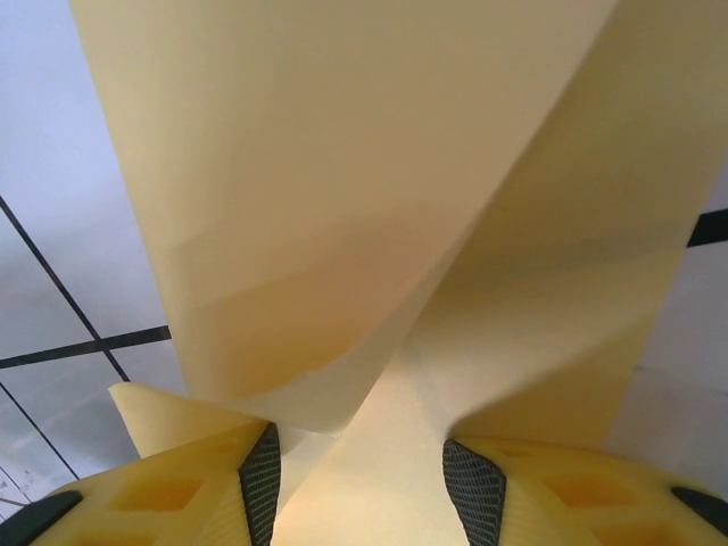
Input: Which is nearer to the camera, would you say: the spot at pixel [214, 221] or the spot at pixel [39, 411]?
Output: The spot at pixel [214, 221]
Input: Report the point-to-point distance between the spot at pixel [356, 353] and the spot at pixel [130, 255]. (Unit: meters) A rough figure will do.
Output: Around 0.06 m
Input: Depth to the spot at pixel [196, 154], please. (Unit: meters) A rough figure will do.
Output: Around 0.08 m
